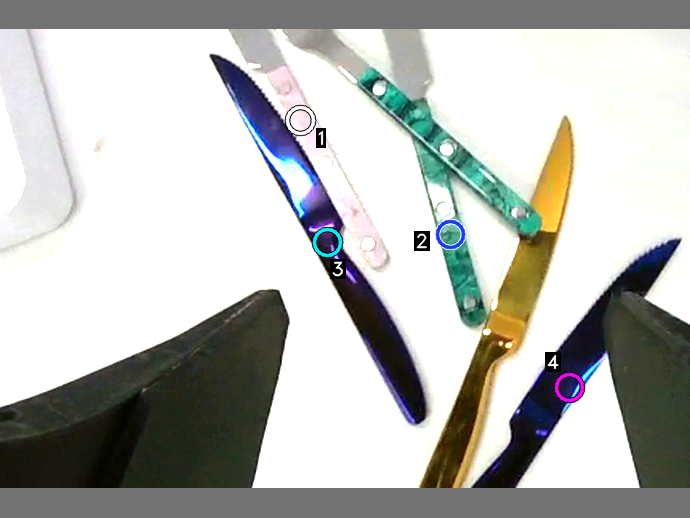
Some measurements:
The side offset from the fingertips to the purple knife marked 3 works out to 6 centimeters to the left.
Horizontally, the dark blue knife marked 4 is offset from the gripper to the right.
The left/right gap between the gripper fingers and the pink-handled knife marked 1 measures 7 centimeters to the left.
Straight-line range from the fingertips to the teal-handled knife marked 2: 15 centimeters.
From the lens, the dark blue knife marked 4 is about 29 centimeters away.
